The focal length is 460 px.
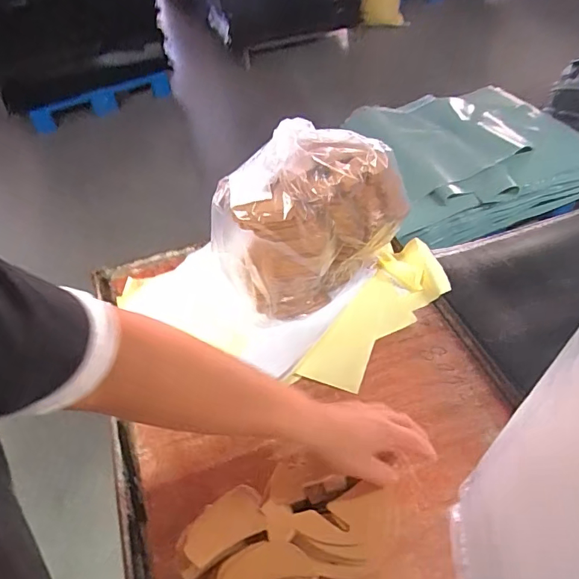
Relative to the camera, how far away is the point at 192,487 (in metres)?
0.544

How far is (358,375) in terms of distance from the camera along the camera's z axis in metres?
0.632

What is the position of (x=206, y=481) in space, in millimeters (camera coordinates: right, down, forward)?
(-98, 228, 544)

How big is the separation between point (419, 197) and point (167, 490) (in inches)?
47.11

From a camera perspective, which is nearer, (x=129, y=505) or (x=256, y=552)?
(x=256, y=552)

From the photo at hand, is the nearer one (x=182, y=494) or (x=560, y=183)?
(x=182, y=494)

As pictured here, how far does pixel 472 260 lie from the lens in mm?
1274

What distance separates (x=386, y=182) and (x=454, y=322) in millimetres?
234

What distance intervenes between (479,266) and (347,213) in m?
0.818

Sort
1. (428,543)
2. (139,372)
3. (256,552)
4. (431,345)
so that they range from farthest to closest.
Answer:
1. (431,345)
2. (428,543)
3. (256,552)
4. (139,372)

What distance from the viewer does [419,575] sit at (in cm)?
47.6

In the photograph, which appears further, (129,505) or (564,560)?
(129,505)

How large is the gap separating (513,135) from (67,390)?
1.685 m

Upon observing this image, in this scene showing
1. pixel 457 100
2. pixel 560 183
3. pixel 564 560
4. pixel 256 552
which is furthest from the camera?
pixel 457 100

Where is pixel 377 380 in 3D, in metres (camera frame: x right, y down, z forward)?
(0.120, 0.124, 0.627)

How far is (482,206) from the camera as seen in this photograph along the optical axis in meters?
1.449

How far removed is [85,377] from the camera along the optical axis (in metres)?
0.309

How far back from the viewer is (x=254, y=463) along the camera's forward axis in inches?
22.05

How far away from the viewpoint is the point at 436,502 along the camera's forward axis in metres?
0.519

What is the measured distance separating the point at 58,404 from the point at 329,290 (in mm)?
454

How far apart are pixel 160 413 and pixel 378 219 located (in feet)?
1.259

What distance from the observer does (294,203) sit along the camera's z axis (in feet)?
1.739

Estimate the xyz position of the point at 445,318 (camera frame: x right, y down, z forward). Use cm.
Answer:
(23.0, 4.2, 67.8)
